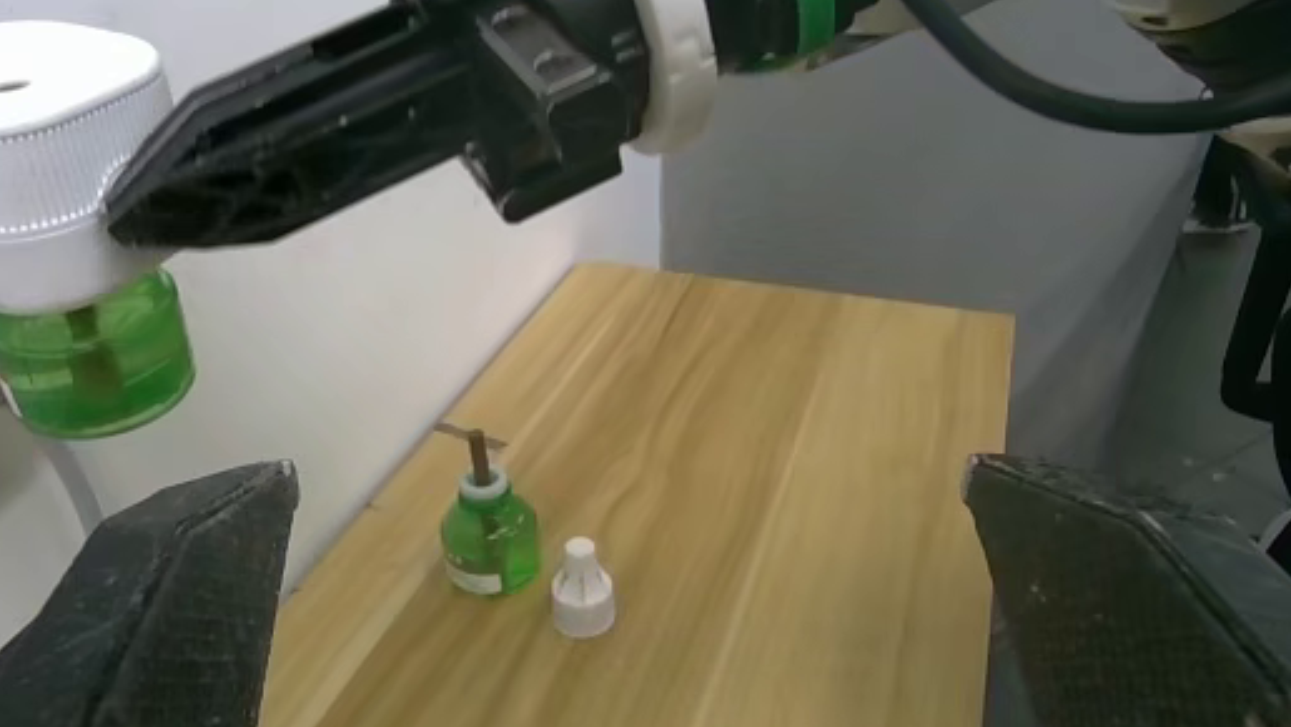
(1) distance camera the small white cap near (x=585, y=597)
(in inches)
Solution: Around 16.0 inches
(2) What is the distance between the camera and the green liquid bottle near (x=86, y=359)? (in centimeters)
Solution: Around 20.0 centimeters
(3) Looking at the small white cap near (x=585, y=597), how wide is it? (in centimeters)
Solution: Around 2.6 centimeters
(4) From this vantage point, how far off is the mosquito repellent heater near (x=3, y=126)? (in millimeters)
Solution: Around 167 millimeters
